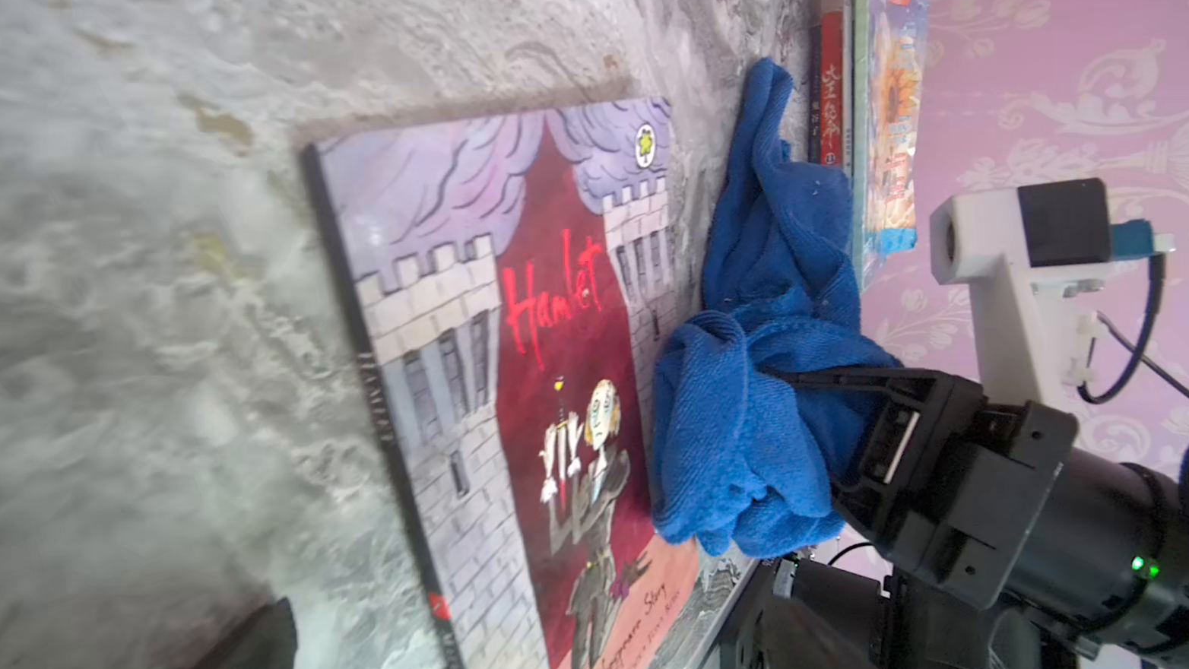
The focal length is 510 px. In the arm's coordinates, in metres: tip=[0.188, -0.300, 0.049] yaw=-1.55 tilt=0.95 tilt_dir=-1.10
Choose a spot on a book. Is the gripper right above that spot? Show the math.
Book: at (496, 228)
Where the gripper would land: (402, 558)
Gap right in the image ≈ 0.033 m
Gap up in the image ≈ 0.072 m
Image right, in the arm's axes = (cos(yaw), sin(yaw)) = (cos(-1.55), sin(-1.55)) = (0.021, -1.000)
Image up, in the arm's axes = (-sin(yaw), cos(yaw)) = (1.000, 0.021)
Move = gap right * image right + gap up * image up = 0.033 * (0.021, -1.000) + 0.072 * (1.000, 0.021) = (0.073, -0.031) m
New position = tip + move = (0.188, -0.300) + (0.073, -0.031) = (0.261, -0.331) m
Length of the move = sqrt(0.073^2 + (-0.031)^2) = 0.079 m
Lined up (within 0.02 m)? 0.079 >= 0.02, so no
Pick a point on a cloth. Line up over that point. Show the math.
Cloth: at (749, 441)
Where the gripper would land: (402, 558)
Gap right in the image ≈ 0.129 m
Gap up in the image ≈ 0.002 m
Image right, in the arm's axes = (cos(yaw), sin(yaw)) = (cos(-1.55), sin(-1.55)) = (0.021, -1.000)
Image up, in the arm's axes = (-sin(yaw), cos(yaw)) = (1.000, 0.021)
Move = gap right * image right + gap up * image up = 0.129 * (0.021, -1.000) + 0.002 * (1.000, 0.021) = (0.005, -0.129) m
New position = tip + move = (0.188, -0.300) + (0.005, -0.129) = (0.193, -0.429) m
Length of the move = sqrt(0.005^2 + (-0.129)^2) = 0.129 m
Already lined up (within 0.02 m)? 0.129 >= 0.02, so no
